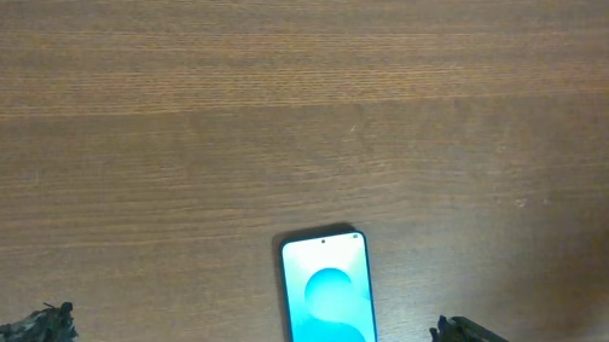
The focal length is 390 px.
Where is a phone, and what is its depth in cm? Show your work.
Pixel: (326, 278)
Edge pixels: (291, 328), (373, 319)
Apparent size = sqrt((373 - 291)^2 + (328 - 319)^2) = 82 px
Actual size: about 7.3 cm
Depth = focal length * actual size / apparent size = 390 * 7.3 / 82 = 34.7 cm
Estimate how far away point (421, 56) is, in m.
0.353
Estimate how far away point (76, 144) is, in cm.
30.4
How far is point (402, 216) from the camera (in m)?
0.351
